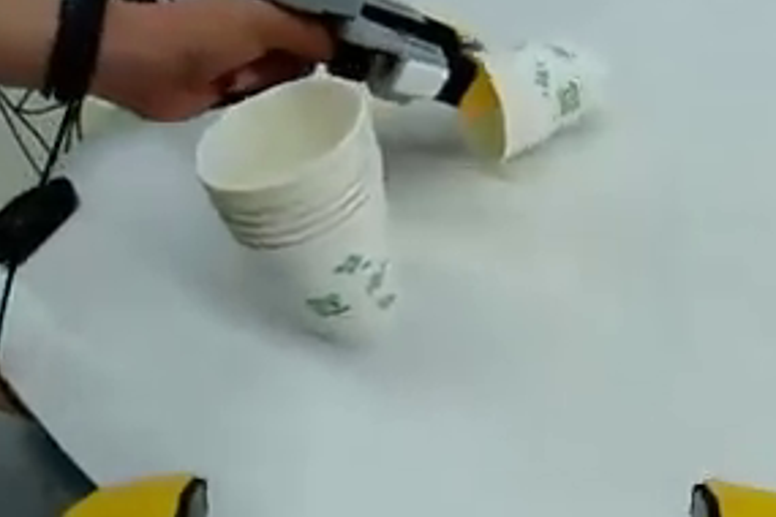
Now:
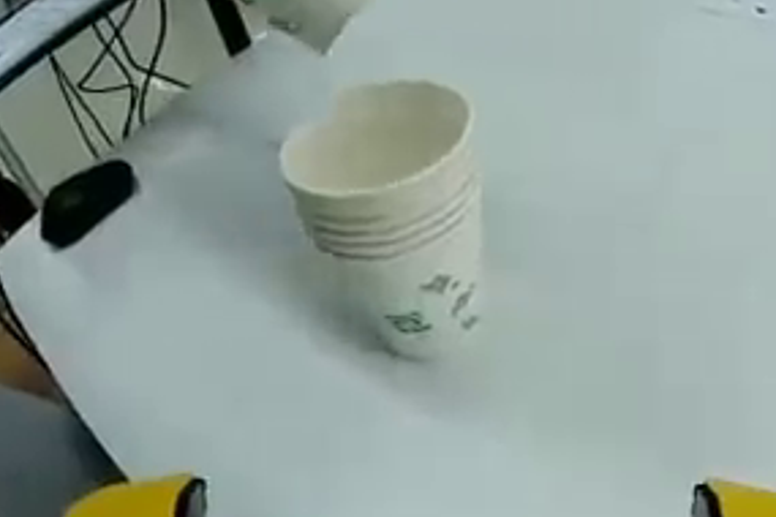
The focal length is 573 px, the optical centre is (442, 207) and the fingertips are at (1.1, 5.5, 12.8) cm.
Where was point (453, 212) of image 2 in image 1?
[357, 194]
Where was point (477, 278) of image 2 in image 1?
[388, 256]
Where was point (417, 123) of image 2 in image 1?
[319, 112]
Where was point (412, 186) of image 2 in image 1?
[316, 172]
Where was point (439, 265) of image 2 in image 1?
[349, 245]
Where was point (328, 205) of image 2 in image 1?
[240, 199]
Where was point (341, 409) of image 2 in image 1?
[282, 399]
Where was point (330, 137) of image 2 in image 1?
[239, 133]
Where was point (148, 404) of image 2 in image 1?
[106, 409]
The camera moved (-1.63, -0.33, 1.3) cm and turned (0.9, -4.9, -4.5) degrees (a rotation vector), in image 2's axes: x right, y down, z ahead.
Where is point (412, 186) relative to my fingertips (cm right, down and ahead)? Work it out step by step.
Match in image 1: (316, 172)
Lens distortion: small
Corrected for the turn = (316, 172) rotated by (-0.9, 4.9, 4.5) degrees = (369, 174)
Disparity in x = 369 - 412 = -43 px
Pixels from centre = 369 - 442 = -73 px
Depth = (focal length × move right - pixels from centre × move ahead) / disparity = (573 × (-1.63) - (-73) × 1.3) / (-43) = (-933.99 - (-94.9)) / (-43) = -839.09 / (-43) = 19.5 cm
Right of the camera = (x - centre x) × depth / focal length = (412 - 442) × 19.5 / 573 = -1.0 cm
Down from the camera = (y - centre y) × depth / focal length = (186 - 207) × 19.5 / 573 = -0.7 cm
From the fingertips = (right, down, depth) - fingertips = (-1.0, -0.7, 19.5) - (1.1, 5.5, 12.8) = (-2.1, -6.2, 6.7) cm
Between the fingers? no
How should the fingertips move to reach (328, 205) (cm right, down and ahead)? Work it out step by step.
Match in image 1: (240, 199)
Lens distortion: too large to triangulate
Depth by eye ≈ 20.2 cm
Right of the camera = (x - centre x) × depth / focal length = (328 - 442) × 20.2 / 573 = -4.0 cm
Down from the camera = (y - centre y) × depth / focal length = (205 - 207) × 20.2 / 573 = -0.1 cm
From the fingertips = (right, down, depth) - fingertips = (-4.0, -0.1, 20.2) - (1.1, 5.5, 12.8) = (-5.1, -5.6, 7.4) cm
Between the fingers? no
